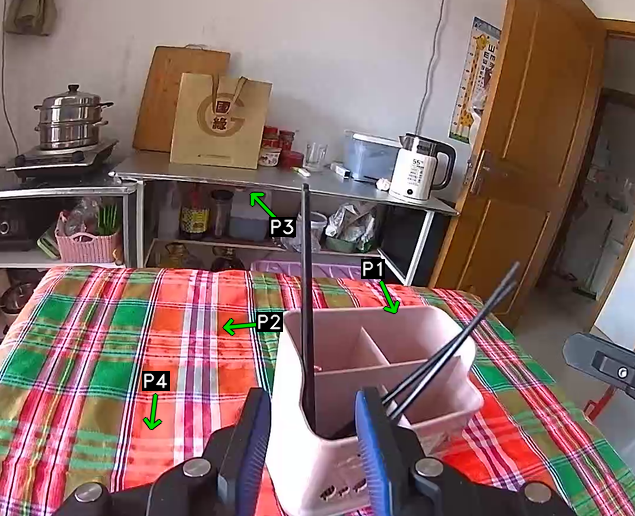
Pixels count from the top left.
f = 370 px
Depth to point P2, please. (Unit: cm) 44.5
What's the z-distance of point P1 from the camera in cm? 29.4
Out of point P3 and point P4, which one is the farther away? point P3
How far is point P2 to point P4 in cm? 17.9
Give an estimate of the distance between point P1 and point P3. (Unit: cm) 121.9
